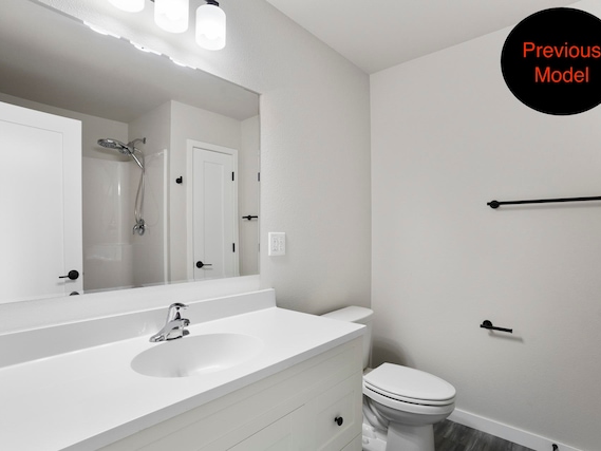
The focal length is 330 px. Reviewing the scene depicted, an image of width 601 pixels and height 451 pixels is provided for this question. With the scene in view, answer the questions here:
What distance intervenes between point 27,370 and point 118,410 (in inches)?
15.7

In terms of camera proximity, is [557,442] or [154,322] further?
[557,442]

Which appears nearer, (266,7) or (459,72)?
(266,7)

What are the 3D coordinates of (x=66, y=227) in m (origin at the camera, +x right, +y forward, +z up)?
(-0.73, 0.99, -0.01)

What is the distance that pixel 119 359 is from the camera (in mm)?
882

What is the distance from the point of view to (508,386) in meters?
1.80

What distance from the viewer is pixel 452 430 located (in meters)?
1.88

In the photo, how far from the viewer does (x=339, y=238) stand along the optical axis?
2031mm

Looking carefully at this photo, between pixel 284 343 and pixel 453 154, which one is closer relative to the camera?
pixel 284 343

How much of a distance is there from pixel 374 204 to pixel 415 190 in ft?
0.99

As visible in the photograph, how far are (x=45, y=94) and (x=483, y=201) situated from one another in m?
2.05

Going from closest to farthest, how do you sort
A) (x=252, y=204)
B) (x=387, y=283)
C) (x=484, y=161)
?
1. (x=252, y=204)
2. (x=484, y=161)
3. (x=387, y=283)

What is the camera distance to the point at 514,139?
179 cm

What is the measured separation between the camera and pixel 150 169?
1.18 meters

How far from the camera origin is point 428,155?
208 cm

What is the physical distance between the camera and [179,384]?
72cm

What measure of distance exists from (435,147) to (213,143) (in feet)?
4.53

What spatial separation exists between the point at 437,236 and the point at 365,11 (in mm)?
1324

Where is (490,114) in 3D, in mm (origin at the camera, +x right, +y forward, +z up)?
(1071, 1860, 626)

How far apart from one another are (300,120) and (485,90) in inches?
42.3

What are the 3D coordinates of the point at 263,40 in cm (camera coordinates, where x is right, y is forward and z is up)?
(-18, 156, 89)

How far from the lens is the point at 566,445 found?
64.7 inches

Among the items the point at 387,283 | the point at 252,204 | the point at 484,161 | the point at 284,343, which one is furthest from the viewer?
the point at 387,283
